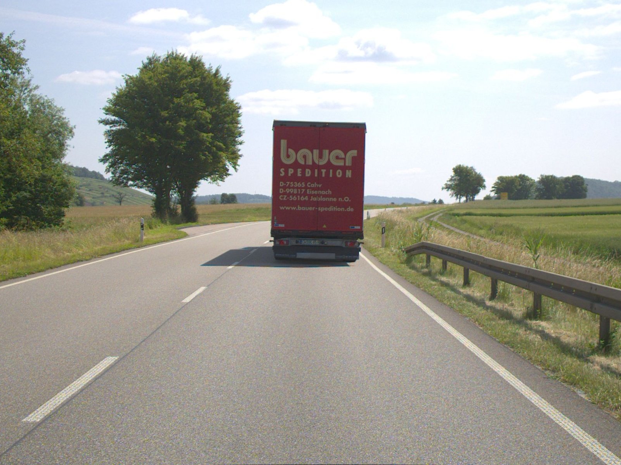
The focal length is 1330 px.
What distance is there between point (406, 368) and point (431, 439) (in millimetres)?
3891

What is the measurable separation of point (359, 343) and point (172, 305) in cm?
583

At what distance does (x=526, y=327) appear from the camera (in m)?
16.8

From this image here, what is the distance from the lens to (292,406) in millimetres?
10305

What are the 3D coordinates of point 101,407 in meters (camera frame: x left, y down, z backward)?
(1.60, 1.33, -10.19)

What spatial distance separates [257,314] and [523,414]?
9377mm

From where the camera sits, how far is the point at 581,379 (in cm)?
1181

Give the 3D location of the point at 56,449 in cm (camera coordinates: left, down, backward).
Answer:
(160, 136, -840)

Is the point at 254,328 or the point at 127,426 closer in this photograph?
the point at 127,426

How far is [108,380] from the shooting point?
1169 centimetres

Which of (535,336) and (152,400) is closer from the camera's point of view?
(152,400)

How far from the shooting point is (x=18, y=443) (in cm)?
872

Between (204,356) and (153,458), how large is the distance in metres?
5.45

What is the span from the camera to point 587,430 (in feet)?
30.5

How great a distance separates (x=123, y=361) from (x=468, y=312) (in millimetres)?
8062

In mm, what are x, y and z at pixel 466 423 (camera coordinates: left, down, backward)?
(-1123, 1370, -9565)

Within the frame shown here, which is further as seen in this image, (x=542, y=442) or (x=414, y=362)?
(x=414, y=362)

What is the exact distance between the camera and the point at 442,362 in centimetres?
1329

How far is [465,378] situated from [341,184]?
78.3 ft

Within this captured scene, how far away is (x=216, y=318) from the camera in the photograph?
18.3m

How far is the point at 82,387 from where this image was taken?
11243mm

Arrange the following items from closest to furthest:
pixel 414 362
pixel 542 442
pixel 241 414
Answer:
pixel 542 442
pixel 241 414
pixel 414 362

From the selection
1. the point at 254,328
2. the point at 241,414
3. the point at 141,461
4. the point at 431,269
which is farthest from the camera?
the point at 431,269
